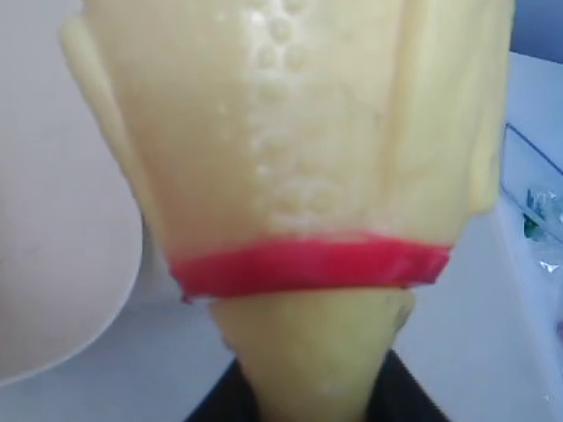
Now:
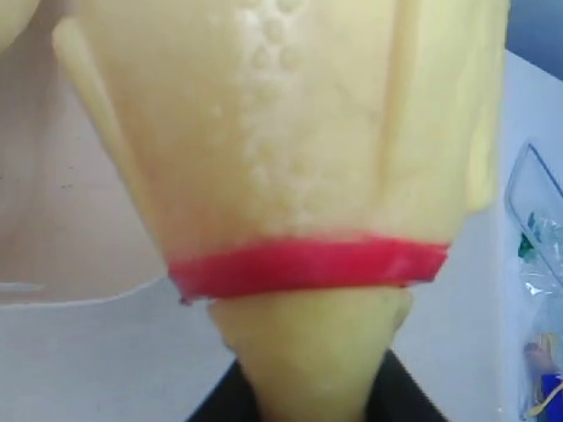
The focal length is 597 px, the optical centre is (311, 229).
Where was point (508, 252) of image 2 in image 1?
[514, 237]
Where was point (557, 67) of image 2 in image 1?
[518, 42]
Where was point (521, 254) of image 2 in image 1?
[527, 235]
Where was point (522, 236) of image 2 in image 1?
[523, 216]
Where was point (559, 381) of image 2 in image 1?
out of view
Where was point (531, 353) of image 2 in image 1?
out of view
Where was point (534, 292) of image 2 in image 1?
[551, 269]
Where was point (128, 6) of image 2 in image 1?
moved
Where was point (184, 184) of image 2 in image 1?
moved
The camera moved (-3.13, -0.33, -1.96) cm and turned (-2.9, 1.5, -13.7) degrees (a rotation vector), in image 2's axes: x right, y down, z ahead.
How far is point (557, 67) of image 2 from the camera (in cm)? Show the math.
Match in image 1: (518, 42)
Lens distortion: small
With the camera's turn undone = (518, 42) rotated by (2.9, -1.5, 13.7) degrees = (546, 64)
Parallax in x = 546 - 557 = -11 px
Pixels from centre = 546 - 311 = 235 px
Depth = (focal length * move right - pixels from centre * move ahead) / parallax = (597 * (-3.13) - 235 * (-1.96)) / (-11) = (-1868.61 - (-460.6)) / (-11) = -1408.01 / (-11) = 128.0 cm
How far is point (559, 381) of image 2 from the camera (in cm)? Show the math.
Match in image 1: out of view, so can't triangulate
Depth by eye ≈ 94.8 cm
